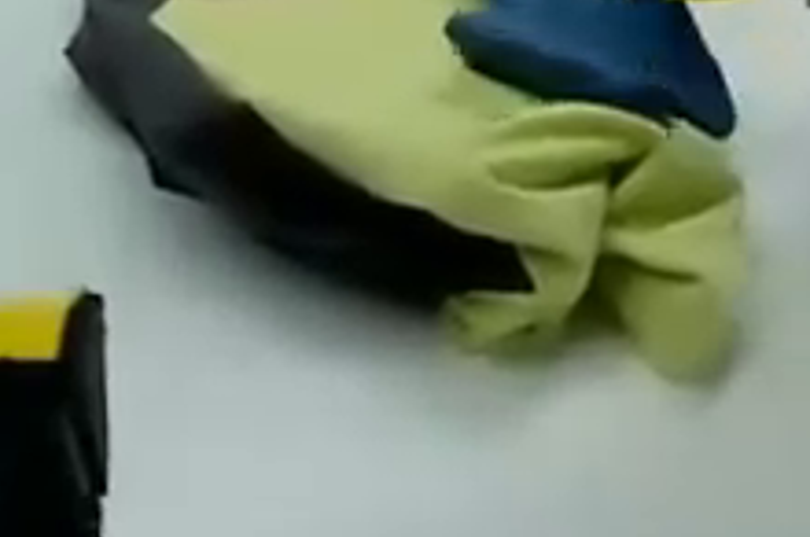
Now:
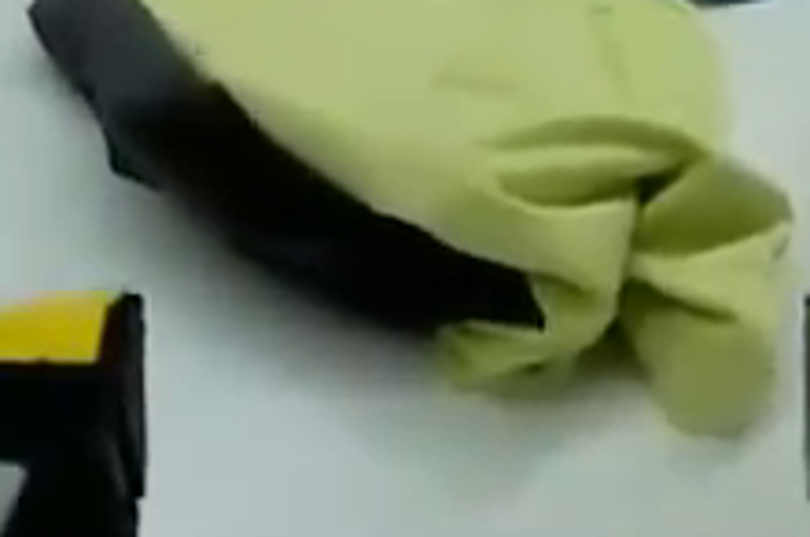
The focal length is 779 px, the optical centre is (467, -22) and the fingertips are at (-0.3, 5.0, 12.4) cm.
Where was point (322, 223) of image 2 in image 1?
[344, 217]
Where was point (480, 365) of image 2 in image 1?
[481, 330]
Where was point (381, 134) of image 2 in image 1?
[388, 136]
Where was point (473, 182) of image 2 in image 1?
[468, 172]
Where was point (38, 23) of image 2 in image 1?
[75, 61]
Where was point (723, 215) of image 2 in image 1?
[684, 191]
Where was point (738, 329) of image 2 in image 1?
[702, 288]
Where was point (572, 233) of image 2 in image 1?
[554, 211]
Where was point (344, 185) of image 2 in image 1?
[359, 181]
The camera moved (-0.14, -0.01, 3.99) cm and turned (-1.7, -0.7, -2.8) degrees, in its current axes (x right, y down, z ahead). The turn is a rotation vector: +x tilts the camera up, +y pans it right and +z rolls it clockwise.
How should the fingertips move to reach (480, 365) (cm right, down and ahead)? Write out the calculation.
Match in image 1: (481, 330)
Lens distortion: too large to triangulate
Depth by eye ≈ 19.5 cm
Right of the camera ≈ 0.4 cm
Down from the camera ≈ 10.6 cm
Offset = (right, down, depth) - fingertips = (0.4, 10.6, 19.5) - (-0.3, 5.0, 12.4) = (0.7, 5.6, 7.1) cm
Is that point where the fingertips would close? no
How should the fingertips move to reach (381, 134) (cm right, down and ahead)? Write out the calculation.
Match in image 1: (388, 136)
Lens distortion: small
Corrected for the turn = (388, 136) rotated by (1.7, 0.7, 2.8) degrees = (391, 108)
Shift in y = 108 - 134 = -26 px
Pixels from centre = 108 - (-22) = 130 px
Depth = (focal length * move down - pixels from centre * move ahead) / shift = (779 * (-0.01) - 130 * 3.99) / (-26) = (-7.79 - 518.7) / (-26) = -526.49 / (-26) = 20.2 cm
Right of the camera = (x - centre x) * depth / focal length = (381 - 467) * 20.2 / 779 = -2.2 cm
Down from the camera = (y - centre y) * depth / focal length = (134 - (-22)) * 20.2 / 779 = 4.0 cm
Offset = (right, down, depth) - fingertips = (-2.2, 4.0, 20.2) - (-0.3, 5.0, 12.4) = (-1.9, -1.0, 7.8) cm
Is that point where the fingertips would close? no
